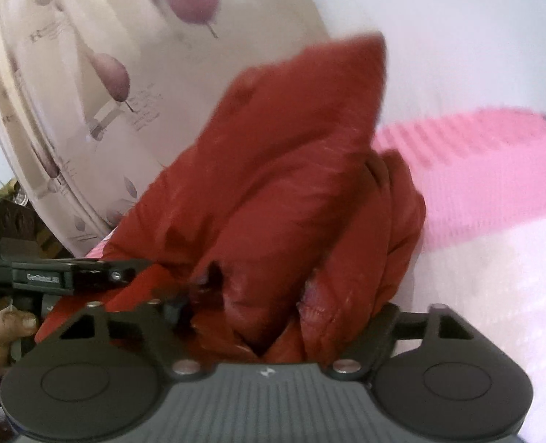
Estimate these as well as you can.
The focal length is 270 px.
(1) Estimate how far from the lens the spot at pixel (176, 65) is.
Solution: About 43.5 cm.
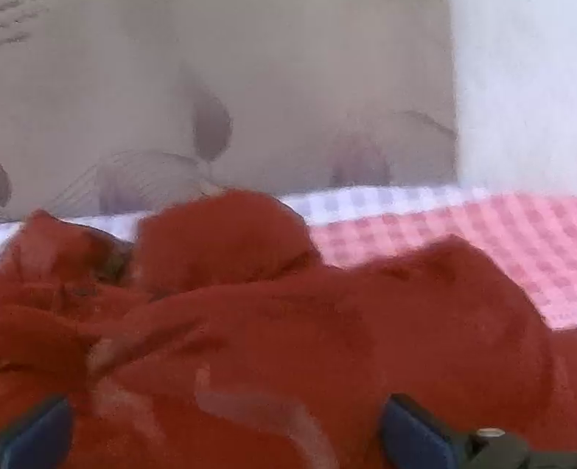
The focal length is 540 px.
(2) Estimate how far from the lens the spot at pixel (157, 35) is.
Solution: About 45.1 cm.
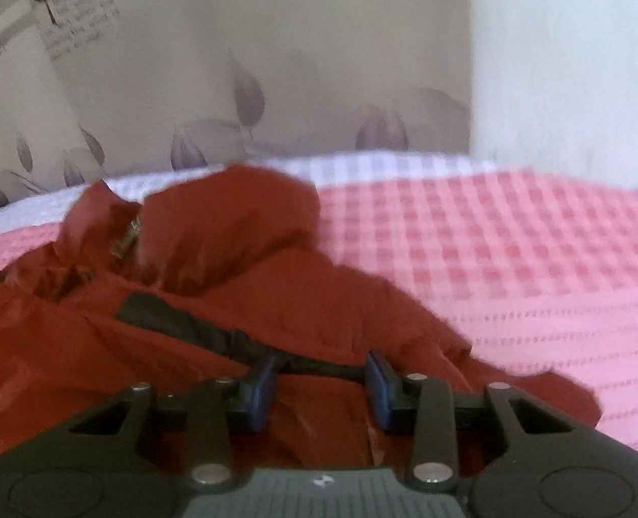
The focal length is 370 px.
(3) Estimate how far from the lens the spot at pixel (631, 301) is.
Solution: About 20.0 cm.
